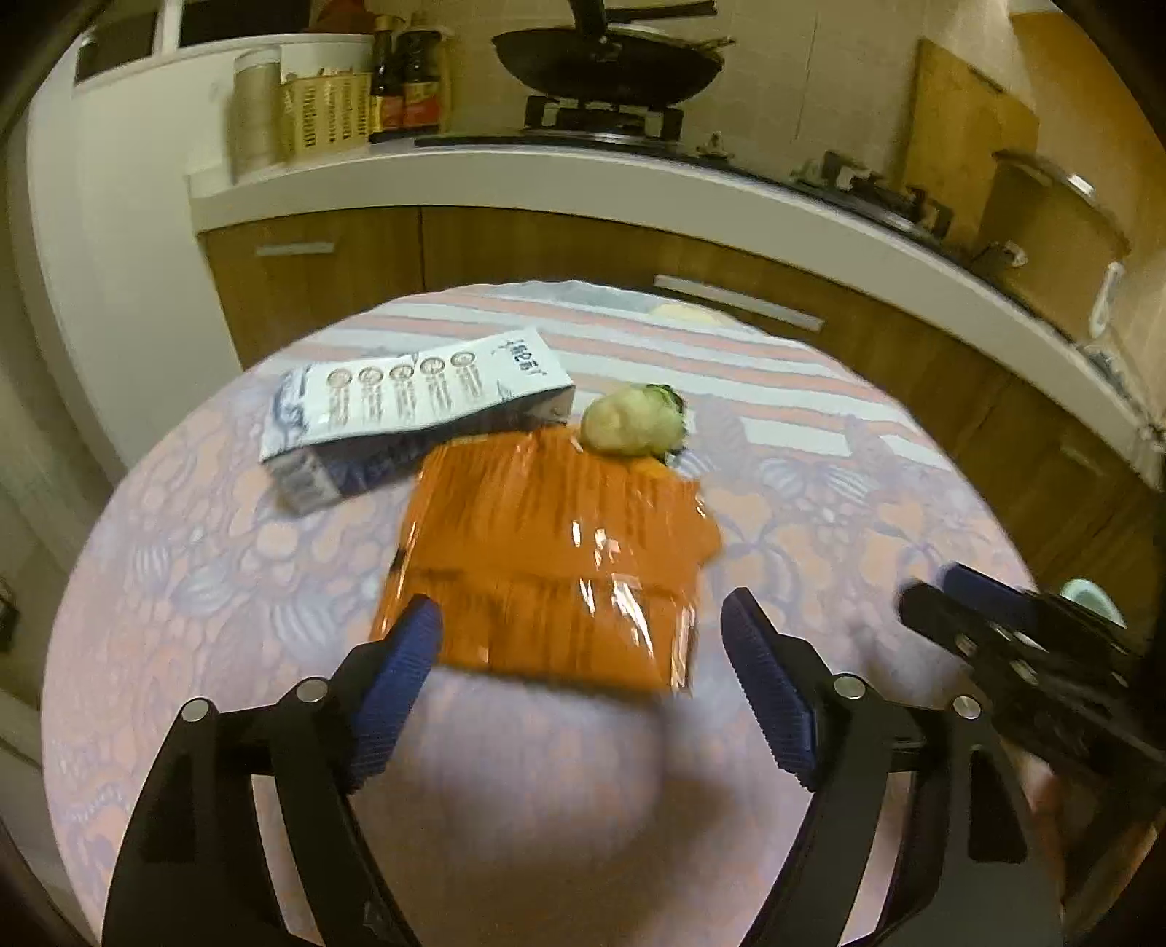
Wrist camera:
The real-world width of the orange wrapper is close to 77 millimeters.
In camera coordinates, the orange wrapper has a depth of 132 millimeters.
